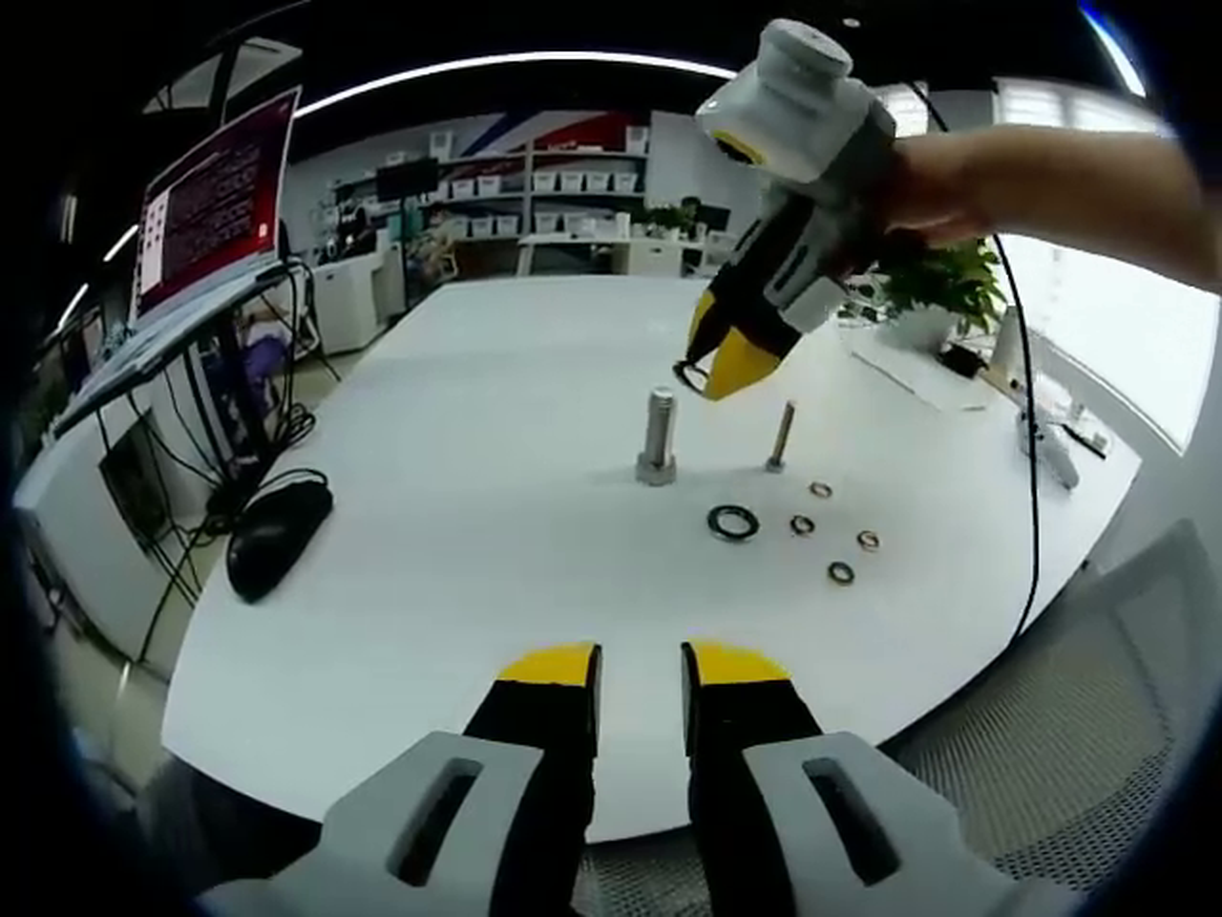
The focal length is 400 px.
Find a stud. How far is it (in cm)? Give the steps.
Location: (657, 436)
Edge pixels: (655, 388), (655, 484)
Size in the image = 484 - 388 = 96 px
True size ≈ 7.1 cm
Depth = focal length · true size / size in the image = 400 · 7.1 / 96 = 29.6 cm
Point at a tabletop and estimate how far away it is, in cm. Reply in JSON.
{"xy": [478, 535], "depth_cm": 24.4}
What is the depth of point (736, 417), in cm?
39.4
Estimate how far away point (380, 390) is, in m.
0.413
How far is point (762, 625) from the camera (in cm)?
20.1
